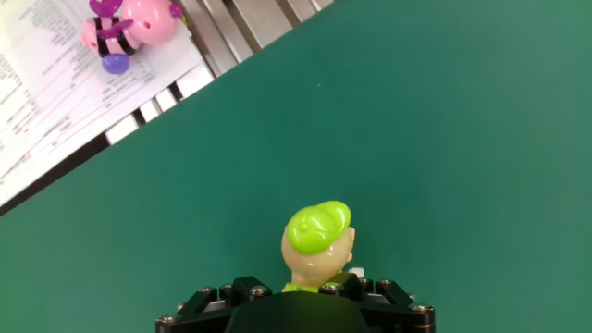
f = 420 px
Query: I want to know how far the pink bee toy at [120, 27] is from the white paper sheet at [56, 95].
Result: 10.4 centimetres
